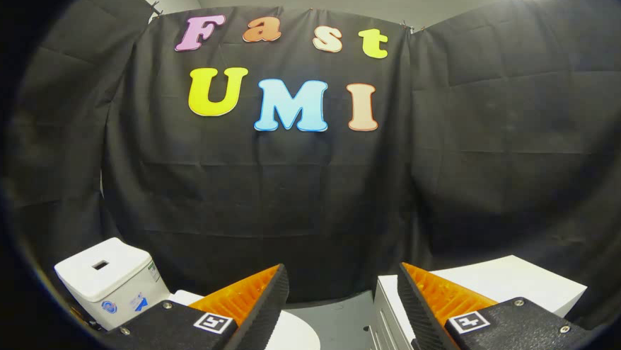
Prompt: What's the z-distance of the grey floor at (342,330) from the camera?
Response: It's 87.5 centimeters away.

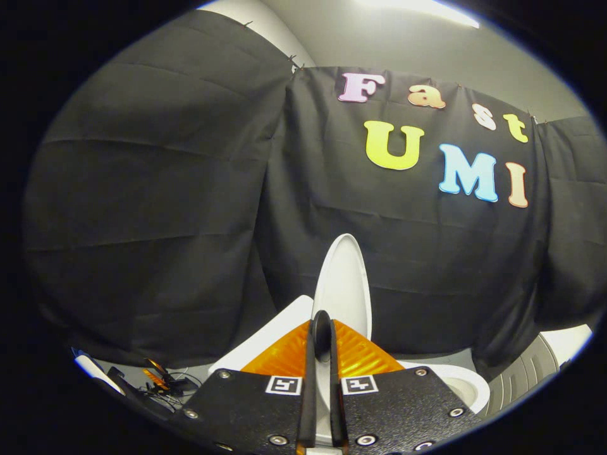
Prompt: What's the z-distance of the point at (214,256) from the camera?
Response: It's 83.5 centimeters away.

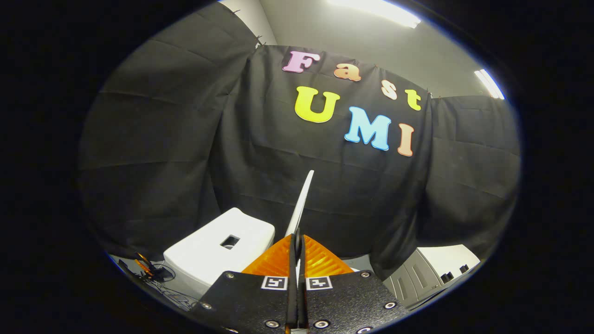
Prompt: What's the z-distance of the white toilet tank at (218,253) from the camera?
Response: It's 27.7 centimeters away.

